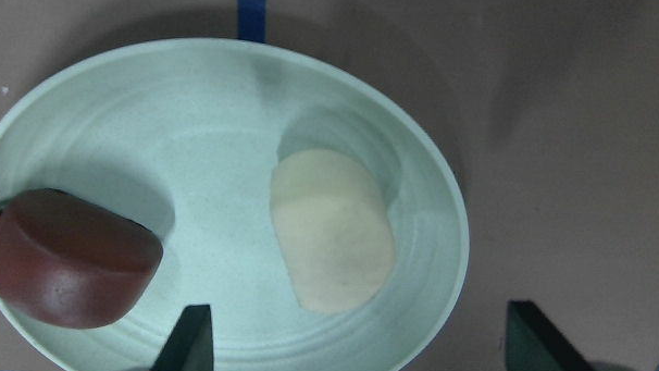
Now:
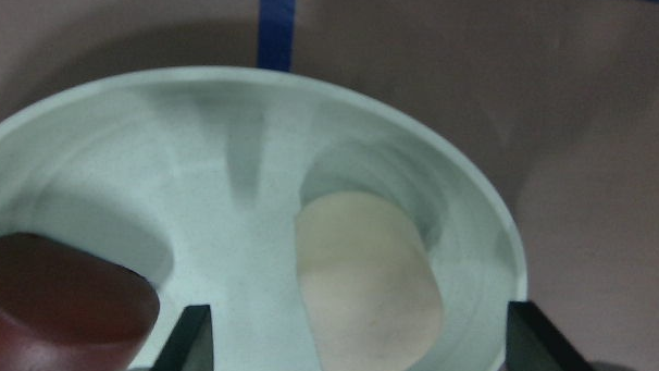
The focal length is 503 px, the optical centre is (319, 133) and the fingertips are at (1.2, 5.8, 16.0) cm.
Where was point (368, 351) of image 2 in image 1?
[332, 277]
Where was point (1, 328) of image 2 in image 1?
[34, 254]
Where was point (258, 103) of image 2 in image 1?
[239, 73]
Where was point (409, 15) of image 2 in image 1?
[357, 0]
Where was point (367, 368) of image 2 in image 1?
[333, 295]
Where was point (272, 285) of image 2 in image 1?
[258, 237]
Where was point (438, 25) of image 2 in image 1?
[382, 7]
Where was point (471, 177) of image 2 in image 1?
[416, 136]
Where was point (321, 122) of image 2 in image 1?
[292, 89]
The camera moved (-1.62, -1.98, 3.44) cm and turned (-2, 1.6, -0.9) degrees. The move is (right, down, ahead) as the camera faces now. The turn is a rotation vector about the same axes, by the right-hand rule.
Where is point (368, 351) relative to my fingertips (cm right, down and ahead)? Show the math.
In image 1: (332, 277)
Lens distortion: small
Without the rotation = (332, 277) rotated by (2, -1.6, 0.9) degrees = (316, 258)
Parallax in y = 258 - 351 = -93 px
Pixels from centre = 258 - 133 = 125 px
Depth = (focal length · move down - pixels from centre · move ahead) / parallax = (503 · (-1.98) - 125 · 3.44) / (-93) = (-995.94 - 430) / (-93) = -1425.94 / (-93) = 15.3 cm
Right of the camera = (x - centre x) · depth / focal length = (368 - 319) · 15.3 / 503 = 1.5 cm
Down from the camera = (y - centre y) · depth / focal length = (351 - 133) · 15.3 / 503 = 6.6 cm
From the fingertips = (right, down, depth) - fingertips = (1.5, 6.6, 15.3) - (1.2, 5.8, 16.0) = (0.3, 0.8, -0.7) cm
If I closed now, would that point be between the fingertips? yes
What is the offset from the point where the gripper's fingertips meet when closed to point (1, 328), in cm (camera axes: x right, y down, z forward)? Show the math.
In image 1: (34, 254)
Lens distortion: small
Without the rotation = (34, 254) rotated by (2, -1.6, 0.9) degrees = (16, 233)
Parallax in y = 233 - 328 = -95 px
Pixels from centre = 233 - 133 = 100 px
Depth = (focal length · move down - pixels from centre · move ahead) / parallax = (503 · (-1.98) - 100 · 3.44) / (-95) = (-995.94 - 344) / (-95) = -1339.94 / (-95) = 14.1 cm
Right of the camera = (x - centre x) · depth / focal length = (1 - 319) · 14.1 / 503 = -8.9 cm
Down from the camera = (y - centre y) · depth / focal length = (328 - 133) · 14.1 / 503 = 5.5 cm
From the fingertips = (right, down, depth) - fingertips = (-8.9, 5.5, 14.1) - (1.2, 5.8, 16.0) = (-10.1, -0.3, -1.9) cm
If I closed now, would that point be between the fingertips? no
